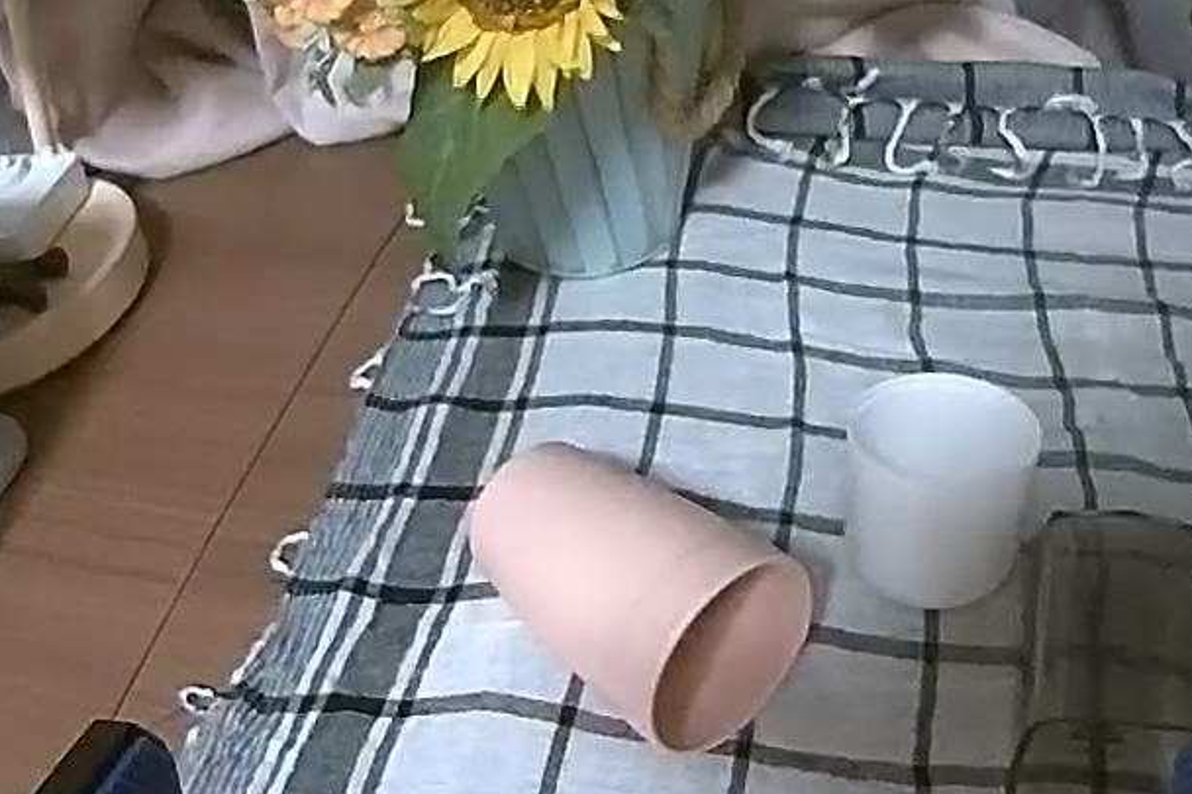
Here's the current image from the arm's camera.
If objects are stored in an array ordered by image column, with index 0 at the left, which gets index 0: the white cup seen at [943, 449] or the pink cup seen at [671, 610]?
the pink cup
If the photo were flipped upside down, which of the white cup seen at [943, 449] or the pink cup seen at [671, 610] would end up nearer the top edge?
the pink cup
Sweeping your eyes across the image from left to right, which do you reach first, the pink cup seen at [671, 610] or the white cup seen at [943, 449]?
the pink cup
